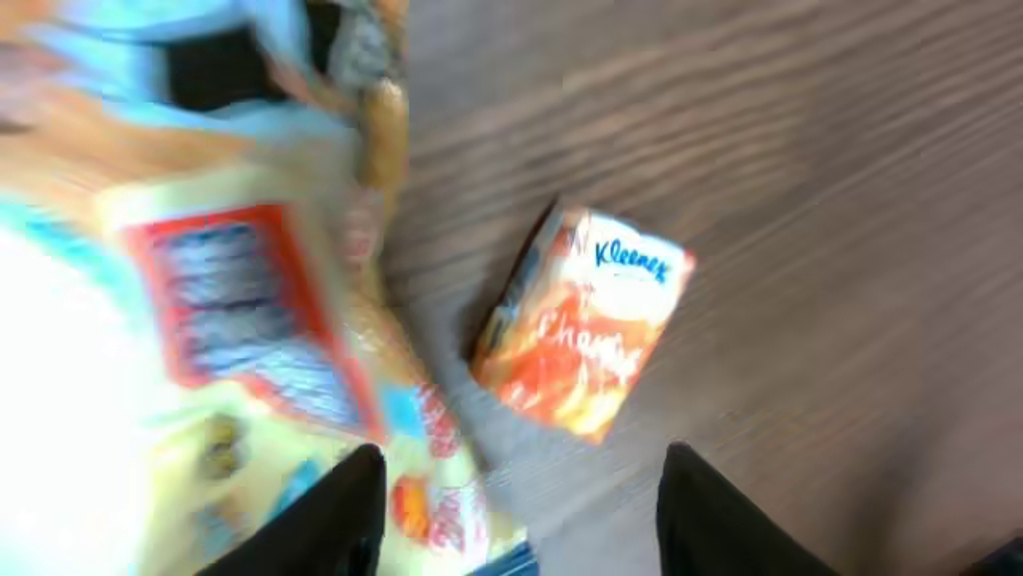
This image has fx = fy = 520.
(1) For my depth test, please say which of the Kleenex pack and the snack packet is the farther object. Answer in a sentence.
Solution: Measured from the camera, the farther of the Kleenex pack and the snack packet is the Kleenex pack.
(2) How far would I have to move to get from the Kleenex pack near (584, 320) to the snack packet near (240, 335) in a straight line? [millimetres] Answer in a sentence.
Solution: Measured point to point, the Kleenex pack and the snack packet are 101 mm apart.
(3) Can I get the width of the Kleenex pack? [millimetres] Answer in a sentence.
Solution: The Kleenex pack is approximately 55 mm in width.
